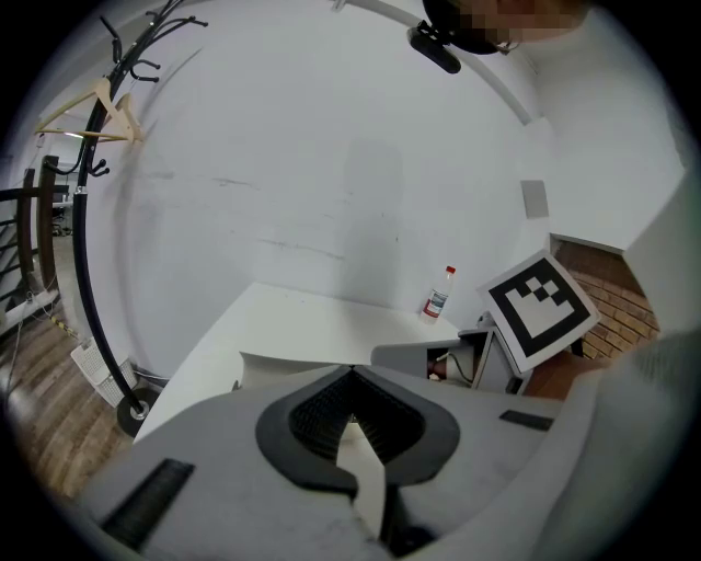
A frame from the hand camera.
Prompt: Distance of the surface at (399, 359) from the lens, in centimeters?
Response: 14.4 centimeters

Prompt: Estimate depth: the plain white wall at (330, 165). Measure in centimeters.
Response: 45.4 centimeters

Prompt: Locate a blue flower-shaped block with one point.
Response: can't see any blue flower-shaped block

